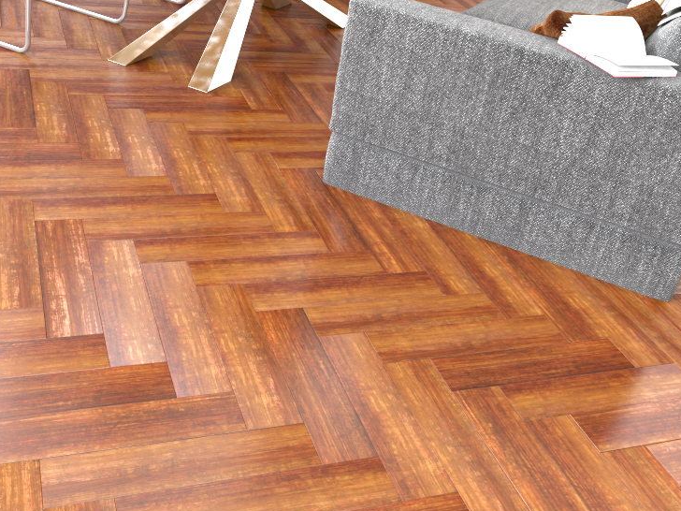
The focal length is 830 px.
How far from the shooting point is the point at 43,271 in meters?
2.26

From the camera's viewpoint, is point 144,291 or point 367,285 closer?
point 144,291

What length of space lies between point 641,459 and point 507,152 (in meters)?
1.06

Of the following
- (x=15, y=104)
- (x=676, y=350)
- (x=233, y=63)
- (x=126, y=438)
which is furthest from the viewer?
(x=233, y=63)

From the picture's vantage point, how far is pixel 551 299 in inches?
99.0

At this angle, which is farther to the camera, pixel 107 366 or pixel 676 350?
pixel 676 350

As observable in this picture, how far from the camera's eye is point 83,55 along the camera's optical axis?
368 cm

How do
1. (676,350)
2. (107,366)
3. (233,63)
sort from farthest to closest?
(233,63)
(676,350)
(107,366)

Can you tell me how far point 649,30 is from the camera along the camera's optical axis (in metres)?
2.66

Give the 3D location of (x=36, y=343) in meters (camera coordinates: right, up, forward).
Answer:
(-0.74, -0.21, 2.00)

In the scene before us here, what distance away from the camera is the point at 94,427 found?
1.79 meters

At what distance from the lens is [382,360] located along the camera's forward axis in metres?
2.14

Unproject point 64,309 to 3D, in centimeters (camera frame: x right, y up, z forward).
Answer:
(-71, -14, 213)

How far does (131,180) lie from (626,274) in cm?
164

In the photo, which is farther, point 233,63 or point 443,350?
point 233,63

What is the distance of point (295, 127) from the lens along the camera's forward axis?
11.0ft

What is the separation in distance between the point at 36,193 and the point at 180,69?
1288 mm

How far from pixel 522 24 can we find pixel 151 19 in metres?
1.85

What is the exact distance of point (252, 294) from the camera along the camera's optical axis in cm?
231

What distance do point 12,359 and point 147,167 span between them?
108 cm

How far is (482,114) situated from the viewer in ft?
8.56

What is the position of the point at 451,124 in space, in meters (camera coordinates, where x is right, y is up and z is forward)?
(0.35, 0.42, 2.67)

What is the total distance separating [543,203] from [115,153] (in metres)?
1.47
